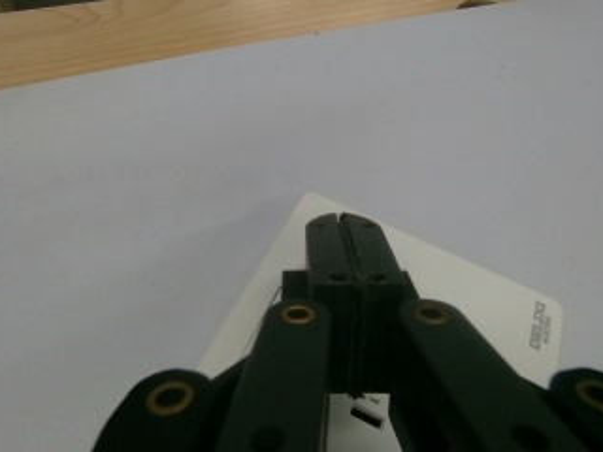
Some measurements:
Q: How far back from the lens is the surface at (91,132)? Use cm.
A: About 16.8 cm
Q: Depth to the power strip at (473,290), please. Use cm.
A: About 11.8 cm
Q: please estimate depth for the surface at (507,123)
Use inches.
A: About 7.7 in
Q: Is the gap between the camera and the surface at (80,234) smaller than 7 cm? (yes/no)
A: No
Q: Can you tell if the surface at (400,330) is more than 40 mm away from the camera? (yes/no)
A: Yes
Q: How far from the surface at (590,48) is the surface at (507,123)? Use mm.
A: About 99 mm
